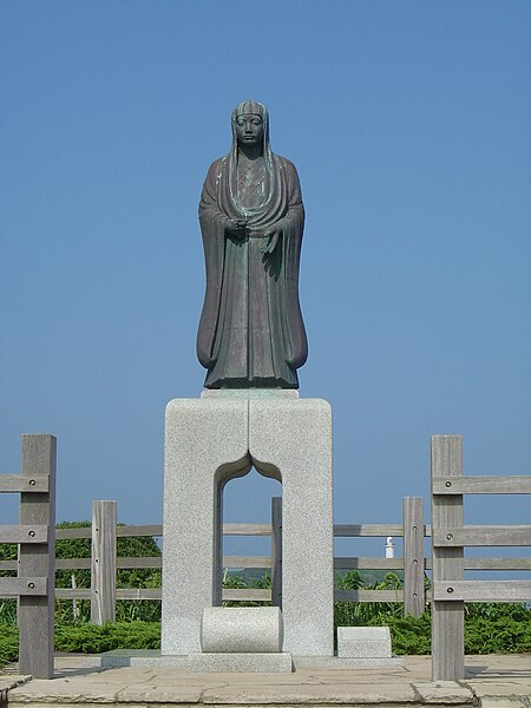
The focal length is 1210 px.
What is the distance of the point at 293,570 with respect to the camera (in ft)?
33.6

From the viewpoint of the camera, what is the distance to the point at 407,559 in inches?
535

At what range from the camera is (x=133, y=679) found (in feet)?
27.3

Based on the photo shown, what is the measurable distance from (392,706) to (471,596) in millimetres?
1025

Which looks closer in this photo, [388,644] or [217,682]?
[217,682]

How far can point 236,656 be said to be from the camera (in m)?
8.87

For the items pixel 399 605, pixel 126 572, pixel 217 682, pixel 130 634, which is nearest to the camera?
pixel 217 682

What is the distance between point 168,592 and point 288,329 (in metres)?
2.57

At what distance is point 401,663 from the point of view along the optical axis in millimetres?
9688

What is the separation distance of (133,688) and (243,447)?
3.29m

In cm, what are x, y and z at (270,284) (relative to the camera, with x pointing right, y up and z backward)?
(5, 63, -1102)

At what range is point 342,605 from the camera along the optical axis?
585 inches

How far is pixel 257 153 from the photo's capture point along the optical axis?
1126 centimetres

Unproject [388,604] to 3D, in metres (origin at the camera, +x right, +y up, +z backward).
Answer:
(1.48, -3.02, -14.52)

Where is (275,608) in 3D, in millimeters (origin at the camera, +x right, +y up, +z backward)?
(76, -1927, -9133)

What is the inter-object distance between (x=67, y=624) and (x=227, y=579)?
2348 millimetres

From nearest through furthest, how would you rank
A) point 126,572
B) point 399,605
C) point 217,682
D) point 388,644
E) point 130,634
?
point 217,682, point 388,644, point 130,634, point 399,605, point 126,572

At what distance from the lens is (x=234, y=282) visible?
11.1 meters

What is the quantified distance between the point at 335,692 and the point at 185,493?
338cm

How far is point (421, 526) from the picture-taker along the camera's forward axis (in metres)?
13.7

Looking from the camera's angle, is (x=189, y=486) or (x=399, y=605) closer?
(x=189, y=486)

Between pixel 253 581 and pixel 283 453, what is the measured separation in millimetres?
5464
